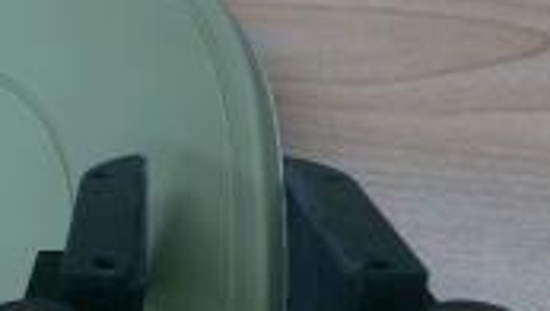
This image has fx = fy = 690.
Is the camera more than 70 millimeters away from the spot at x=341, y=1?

yep

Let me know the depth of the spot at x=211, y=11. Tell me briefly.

I'd estimate 115 millimeters.

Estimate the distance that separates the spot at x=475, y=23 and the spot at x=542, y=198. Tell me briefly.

Straight line: 35 millimeters.

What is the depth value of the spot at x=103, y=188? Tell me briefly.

It's 85 millimeters away.

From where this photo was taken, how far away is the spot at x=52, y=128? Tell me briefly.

I'd say 117 millimeters.

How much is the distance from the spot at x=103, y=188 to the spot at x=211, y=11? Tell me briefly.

Estimated: 42 millimeters.

